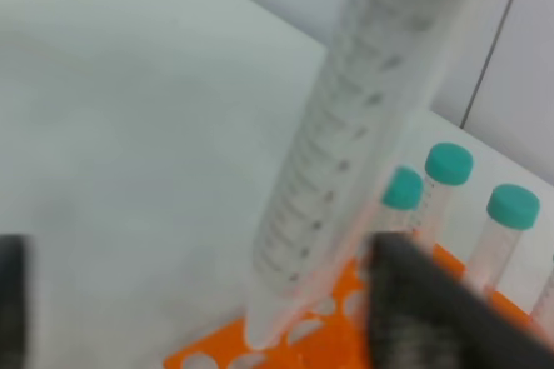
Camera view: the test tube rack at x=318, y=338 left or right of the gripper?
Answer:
right
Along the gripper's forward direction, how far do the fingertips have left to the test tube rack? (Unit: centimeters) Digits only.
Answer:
19.9
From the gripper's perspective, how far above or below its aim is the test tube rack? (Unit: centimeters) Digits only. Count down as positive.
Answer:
18.3
